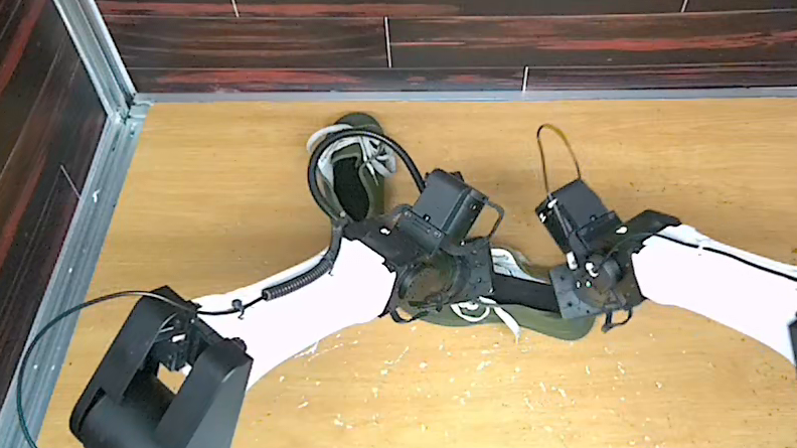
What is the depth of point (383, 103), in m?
1.219
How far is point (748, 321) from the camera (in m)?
0.569
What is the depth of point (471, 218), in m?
0.733
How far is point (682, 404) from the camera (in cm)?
90.1
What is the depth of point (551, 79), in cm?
124.1
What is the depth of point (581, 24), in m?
1.131
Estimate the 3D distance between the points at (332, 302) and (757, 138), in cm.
85.5
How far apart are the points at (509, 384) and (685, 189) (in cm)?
41.1
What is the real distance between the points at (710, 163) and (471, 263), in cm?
51.9
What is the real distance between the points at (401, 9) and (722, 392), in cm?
68.7
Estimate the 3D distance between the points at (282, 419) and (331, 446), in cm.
7.2
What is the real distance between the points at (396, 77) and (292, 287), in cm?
70.9
